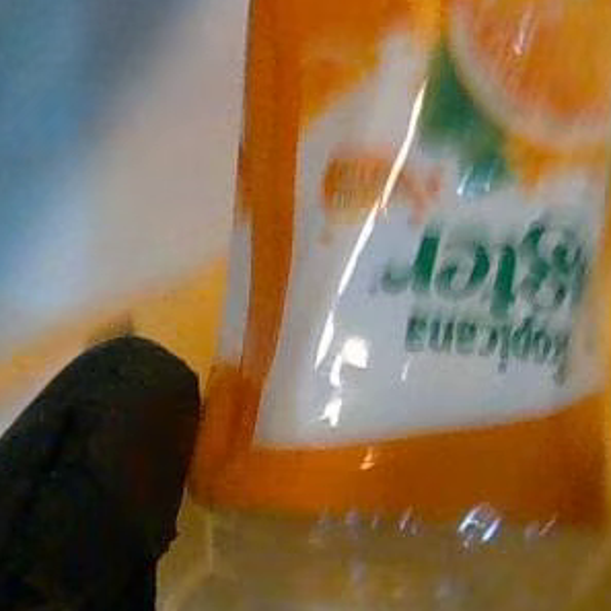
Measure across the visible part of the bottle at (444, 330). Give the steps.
Physical size ~ 4.3 cm
Endpoints: (226, 299), (594, 352)
Apparent size = sqrt((594 - 226)**2 + (352 - 299)**2) = 372 px
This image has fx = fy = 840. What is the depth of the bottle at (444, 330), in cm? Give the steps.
Depth = focal length * physical size / apparent size = 840 * 4.3 / 372 = 9.7 cm
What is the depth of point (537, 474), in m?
0.094
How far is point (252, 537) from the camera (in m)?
0.085
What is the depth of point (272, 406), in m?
0.089
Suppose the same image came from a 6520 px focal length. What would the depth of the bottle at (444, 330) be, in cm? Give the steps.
Depth = focal length * physical size / apparent size = 6520 * 4.3 / 372 = 75.4 cm
